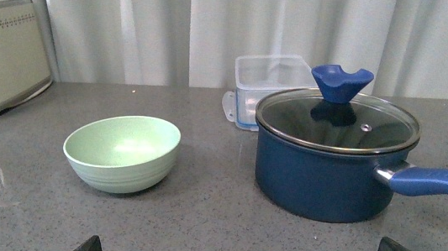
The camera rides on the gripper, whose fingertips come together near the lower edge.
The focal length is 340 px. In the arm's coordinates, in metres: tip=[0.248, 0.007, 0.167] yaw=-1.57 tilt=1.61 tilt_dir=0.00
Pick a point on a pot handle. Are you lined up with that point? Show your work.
Pot handle: at (432, 183)
Going straight down, the gripper lands: below the image
Offset right in the image ≈ 0.168 m
Offset up in the image ≈ 0.148 m
Image right, in the arm's axes = (cos(yaw), sin(yaw)) = (cos(-1.57), sin(-1.57)) = (0.001, -1.000)
Image up, in the arm's axes = (-sin(yaw), cos(yaw)) = (1.000, 0.001)
Move = offset right · image right + offset up · image up = 0.168 · (0.001, -1.000) + 0.148 · (1.000, 0.001) = (0.148, -0.168) m
Target = tip + move = (0.248, 0.007) + (0.148, -0.168) = (0.396, -0.161) m
Distance to move = √(0.148² + (-0.168)²) = 0.224 m
Lined up (within 0.02 m)? 0.224 ≥ 0.02, so no
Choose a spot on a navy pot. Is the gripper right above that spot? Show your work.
Navy pot: at (331, 162)
Going straight down, the gripper lands: below the image
Offset right in the image ≈ 0.105 m
Offset up in the image ≈ 0.195 m
Image right, in the arm's axes = (cos(yaw), sin(yaw)) = (cos(-1.57), sin(-1.57)) = (0.001, -1.000)
Image up, in the arm's axes = (-sin(yaw), cos(yaw)) = (1.000, 0.001)
Move = offset right · image right + offset up · image up = 0.105 · (0.001, -1.000) + 0.195 · (1.000, 0.001) = (0.195, -0.105) m
Target = tip + move = (0.248, 0.007) + (0.195, -0.105) = (0.443, -0.098) m
Distance to move = √(0.195² + (-0.105)²) = 0.221 m
Lined up (within 0.02 m)? 0.221 ≥ 0.02, so no
